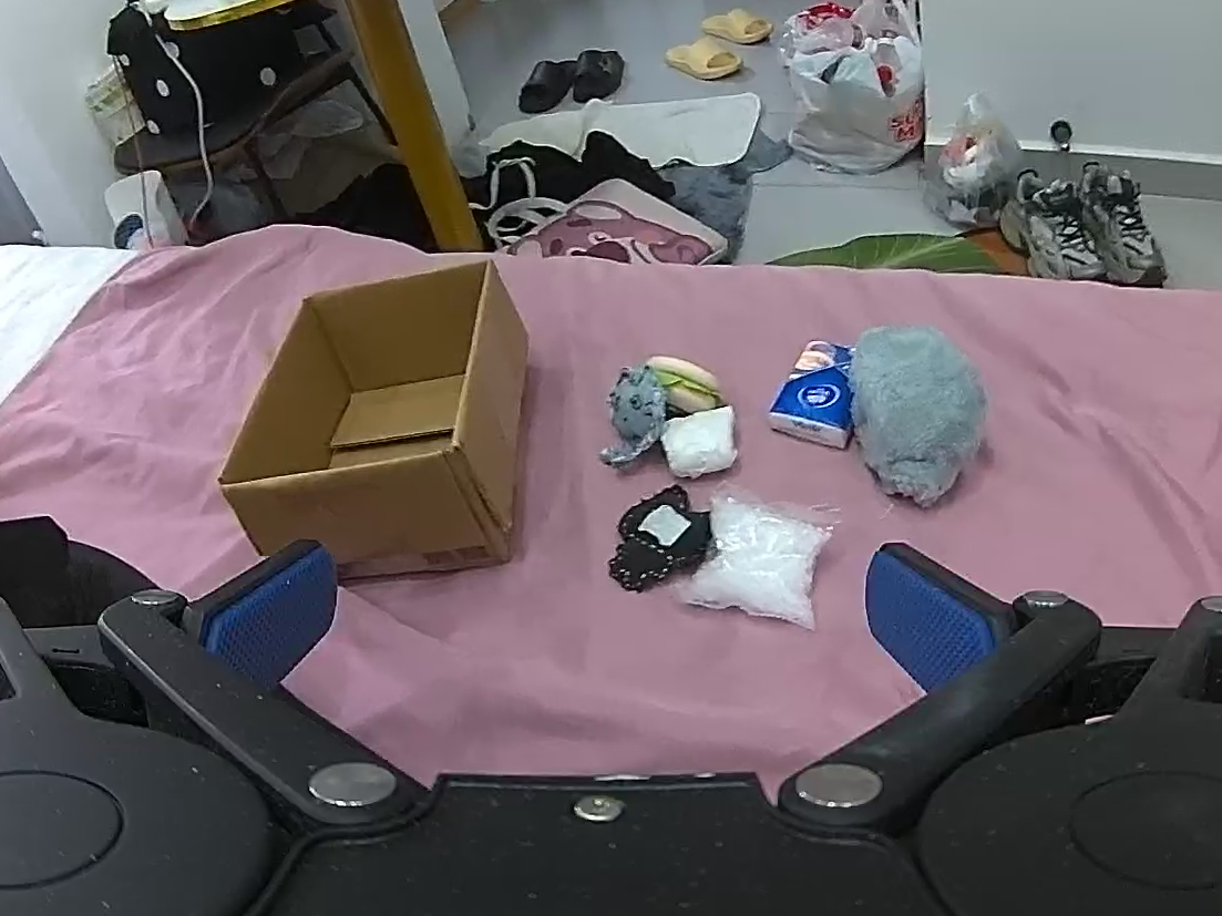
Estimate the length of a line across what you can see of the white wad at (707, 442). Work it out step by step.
Real size ≈ 4.3 cm
Edge pixels: (663, 453), (734, 436)
Size in pixels = √((734 − 663)² + (453 − 436)²) = 73 px
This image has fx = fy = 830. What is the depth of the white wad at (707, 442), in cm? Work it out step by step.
Distance = focal length × real size ÷ size in pixels = 830 × 4.3 ÷ 73 = 48.9 cm
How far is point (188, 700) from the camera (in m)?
0.065
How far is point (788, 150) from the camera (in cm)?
159.3
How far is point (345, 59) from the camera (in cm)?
152.0
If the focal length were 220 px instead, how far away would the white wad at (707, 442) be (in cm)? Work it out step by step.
Distance = focal length × real size ÷ size in pixels = 220 × 4.3 ÷ 73 = 13.0 cm
